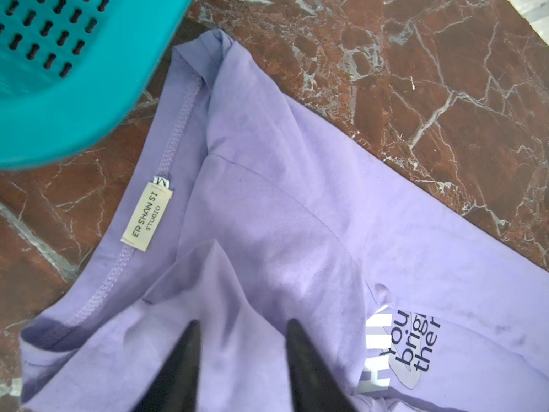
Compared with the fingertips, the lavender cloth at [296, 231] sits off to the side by 4.1 centimetres to the right.
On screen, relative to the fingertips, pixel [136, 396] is lower.
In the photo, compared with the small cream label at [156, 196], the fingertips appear lower.
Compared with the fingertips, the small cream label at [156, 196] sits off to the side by 5.4 centimetres to the left.
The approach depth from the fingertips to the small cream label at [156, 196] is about 7.8 centimetres.
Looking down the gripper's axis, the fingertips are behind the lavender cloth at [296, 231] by 8.7 centimetres.
